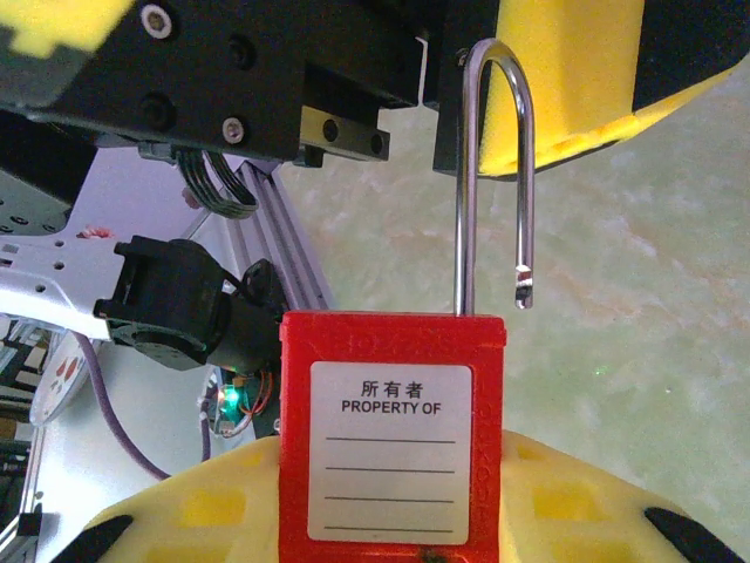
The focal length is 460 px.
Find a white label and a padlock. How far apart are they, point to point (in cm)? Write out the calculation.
White label: at (389, 422), depth ~ 7.6 cm
Padlock: at (389, 462), depth ~ 7.5 cm
Difference across the image ~ 0.7 cm
Depth difference = 7.6 - 7.5 = 0.1 cm
Straight-line distance = sqrt(difference across the image**2 + depth difference**2) = sqrt(0.7**2 + 0.1**2) = 0.7 cm
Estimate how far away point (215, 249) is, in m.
0.598
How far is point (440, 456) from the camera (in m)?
0.075
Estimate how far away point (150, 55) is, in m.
0.076
